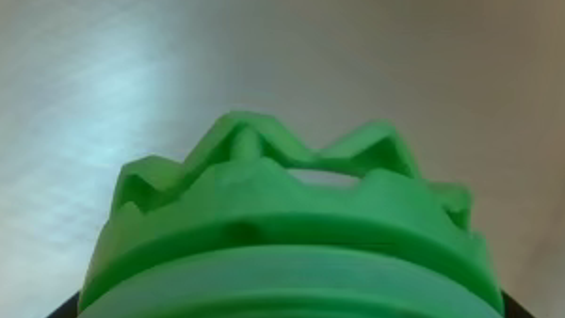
Which one is closer up, pixel (306, 64) or pixel (532, 232)? Reply in plain English.
=> It looks like pixel (306, 64) is nearer.
Between pixel (277, 206) and pixel (356, 42), what's the distance? Reply in plain English.
=> I get 173mm.
Could you check if pixel (432, 288) is closer to the camera than 37mm?
=> no
